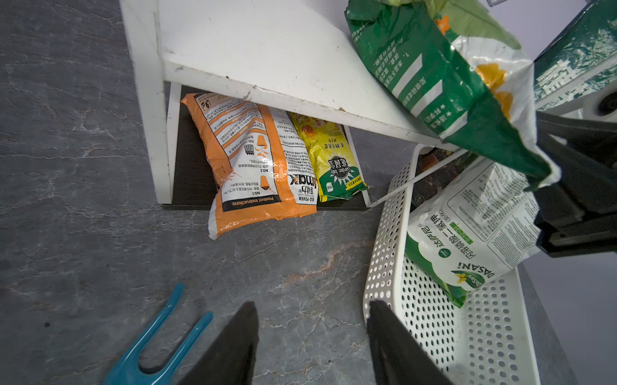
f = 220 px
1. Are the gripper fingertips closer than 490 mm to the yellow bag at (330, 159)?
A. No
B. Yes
B.
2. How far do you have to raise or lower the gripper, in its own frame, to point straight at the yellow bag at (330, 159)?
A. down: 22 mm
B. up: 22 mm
A.
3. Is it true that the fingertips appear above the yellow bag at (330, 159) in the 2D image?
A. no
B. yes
A.
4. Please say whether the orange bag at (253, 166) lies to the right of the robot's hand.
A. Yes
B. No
B.
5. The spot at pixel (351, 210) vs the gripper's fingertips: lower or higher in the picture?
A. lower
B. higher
B.
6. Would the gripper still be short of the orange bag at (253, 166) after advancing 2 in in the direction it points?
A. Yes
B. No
A.
